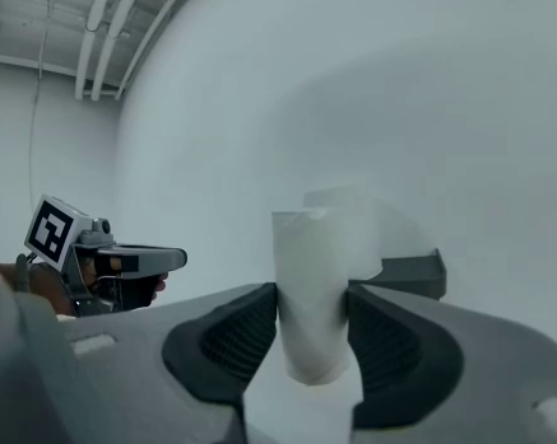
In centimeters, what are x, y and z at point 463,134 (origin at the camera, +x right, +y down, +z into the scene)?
(21.8, -9.8, 15.1)

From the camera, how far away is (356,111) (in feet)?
0.751

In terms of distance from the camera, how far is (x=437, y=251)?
18.8cm

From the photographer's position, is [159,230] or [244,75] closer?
[244,75]

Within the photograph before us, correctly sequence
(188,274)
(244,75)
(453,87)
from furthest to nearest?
(188,274) → (244,75) → (453,87)

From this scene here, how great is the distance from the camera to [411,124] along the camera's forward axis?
188 mm

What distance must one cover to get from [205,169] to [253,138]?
6.93 inches

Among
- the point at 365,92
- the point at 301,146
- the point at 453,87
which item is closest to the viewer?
the point at 453,87

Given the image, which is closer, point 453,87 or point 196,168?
point 453,87

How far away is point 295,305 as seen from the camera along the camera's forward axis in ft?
0.367

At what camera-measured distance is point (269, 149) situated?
1.086 feet

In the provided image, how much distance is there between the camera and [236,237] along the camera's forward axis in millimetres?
413

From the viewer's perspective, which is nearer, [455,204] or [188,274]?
[455,204]

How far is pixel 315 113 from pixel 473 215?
265mm

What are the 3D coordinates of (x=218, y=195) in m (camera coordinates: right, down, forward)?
(-0.139, -0.059, 0.438)

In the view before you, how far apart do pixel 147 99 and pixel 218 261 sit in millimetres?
1008

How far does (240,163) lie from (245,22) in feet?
1.314

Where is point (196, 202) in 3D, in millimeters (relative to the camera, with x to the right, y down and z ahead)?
(-219, -47, 503)

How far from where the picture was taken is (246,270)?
0.406 metres

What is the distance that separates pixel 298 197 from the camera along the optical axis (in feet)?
1.001

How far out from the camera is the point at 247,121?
358 millimetres

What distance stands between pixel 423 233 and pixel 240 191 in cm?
32.9

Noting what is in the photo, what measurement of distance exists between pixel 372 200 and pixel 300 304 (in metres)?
0.184
